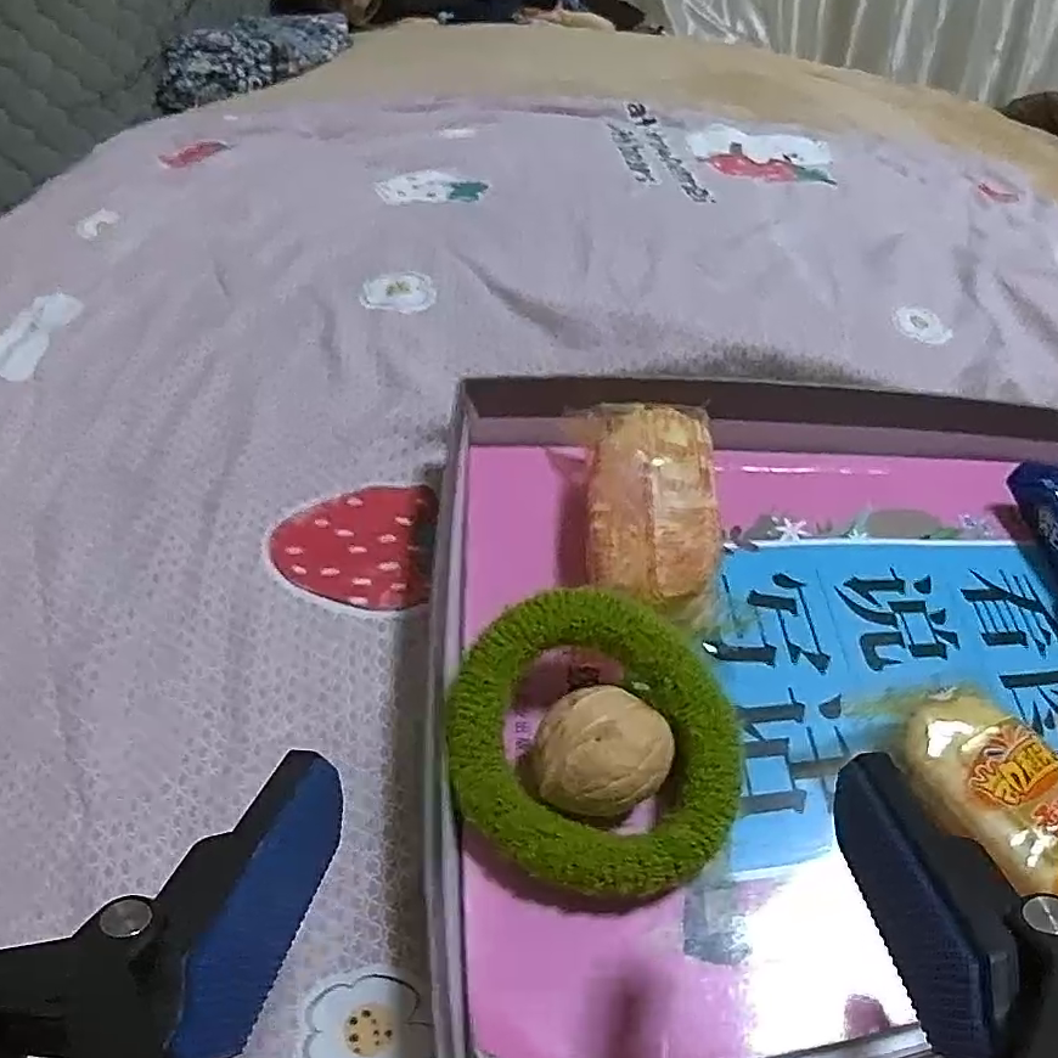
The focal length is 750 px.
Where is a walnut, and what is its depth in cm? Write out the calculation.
Pixel: (602, 755)
Opposite edges: (540, 721), (662, 789)
Apparent size = sqrt((662 - 540)**2 + (789 - 721)**2) = 140 px
Physical size ~ 3.4 cm
Depth = focal length * physical size / apparent size = 750 * 3.4 / 140 = 18.2 cm
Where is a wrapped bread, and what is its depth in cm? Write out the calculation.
Pixel: (651, 506)
Opposite edges: (585, 518), (719, 512)
Apparent size = sqrt((719 - 585)**2 + (518 - 512)**2) = 134 px
Physical size ~ 4.1 cm
Depth = focal length * physical size / apparent size = 750 * 4.1 / 134 = 22.9 cm
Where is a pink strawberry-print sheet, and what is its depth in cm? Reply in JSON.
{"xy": [122, 457], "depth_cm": 25.2}
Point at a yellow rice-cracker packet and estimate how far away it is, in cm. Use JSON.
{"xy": [1009, 786], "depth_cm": 15.9}
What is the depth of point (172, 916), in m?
0.07
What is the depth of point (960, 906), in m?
0.07
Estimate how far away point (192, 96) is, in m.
0.74
